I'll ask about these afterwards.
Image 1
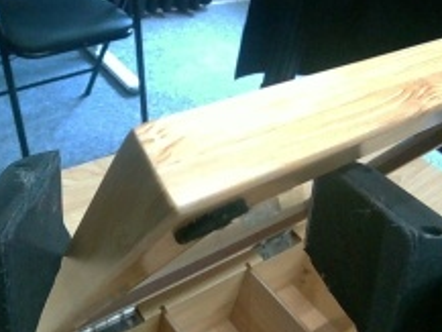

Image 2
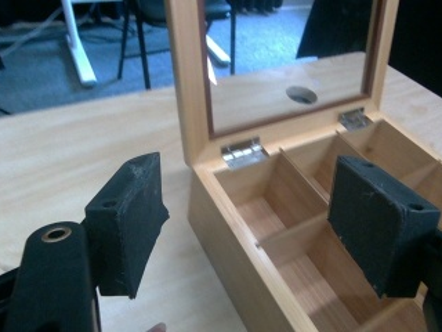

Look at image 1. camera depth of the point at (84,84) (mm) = 1693
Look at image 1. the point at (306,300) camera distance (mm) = 377
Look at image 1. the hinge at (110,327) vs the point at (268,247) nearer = hinge at (110,327)
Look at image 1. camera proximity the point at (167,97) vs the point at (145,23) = point at (167,97)
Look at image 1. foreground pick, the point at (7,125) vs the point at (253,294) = point at (253,294)
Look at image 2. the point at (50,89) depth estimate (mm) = 1355
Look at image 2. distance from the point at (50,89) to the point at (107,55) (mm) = 385
